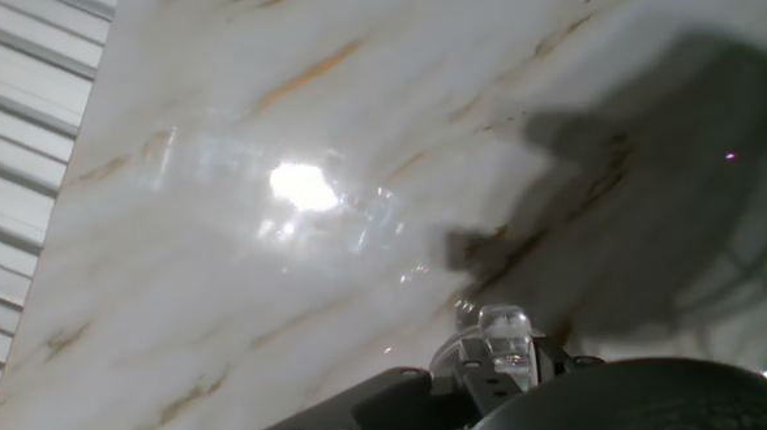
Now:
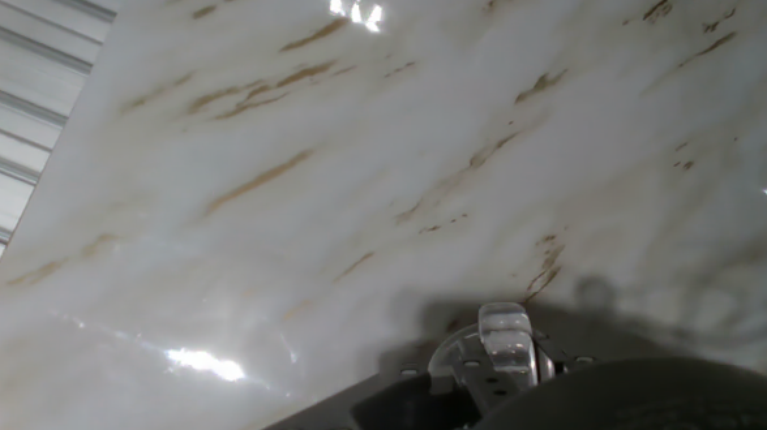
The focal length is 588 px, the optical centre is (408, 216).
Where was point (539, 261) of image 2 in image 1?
[605, 162]
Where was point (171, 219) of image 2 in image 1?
[223, 116]
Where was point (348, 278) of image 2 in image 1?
[399, 178]
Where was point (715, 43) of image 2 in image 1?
out of view
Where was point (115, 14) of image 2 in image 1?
out of view
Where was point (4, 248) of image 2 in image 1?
[73, 143]
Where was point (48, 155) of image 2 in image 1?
[102, 50]
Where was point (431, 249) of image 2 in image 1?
[485, 149]
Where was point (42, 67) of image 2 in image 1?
out of view
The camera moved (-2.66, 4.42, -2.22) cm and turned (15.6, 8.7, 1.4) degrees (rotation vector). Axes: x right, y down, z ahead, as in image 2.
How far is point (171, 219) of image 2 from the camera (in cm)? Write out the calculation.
Match in image 1: (223, 116)
Lens distortion: small
Without the rotation = (223, 116) rotated by (-15.6, -8.7, -1.4) degrees = (120, 282)
Disparity in y = 282 - 219 = 63 px
Pixels from centre = 282 - 216 = 66 px
Depth = (focal length * move down - pixels from centre * move ahead) / disparity = (588 * 4.42 - 66 * (-2.22)) / 63 = (2598.96 - (-146.52)) / 63 = 2745.48 / 63 = 43.6 cm
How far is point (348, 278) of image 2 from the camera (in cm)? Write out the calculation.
Match in image 1: (399, 178)
Lens distortion: small
Without the rotation = (399, 178) rotated by (-15.6, -8.7, -1.4) degrees = (308, 342)
Disparity in y = 342 - 278 = 64 px
Pixels from centre = 342 - 216 = 126 px
Depth = (focal length * move down - pixels from centre * move ahead) / disparity = (588 * 4.42 - 126 * (-2.22)) / 64 = (2598.96 - (-279.72)) / 64 = 2878.68 / 64 = 45.0 cm
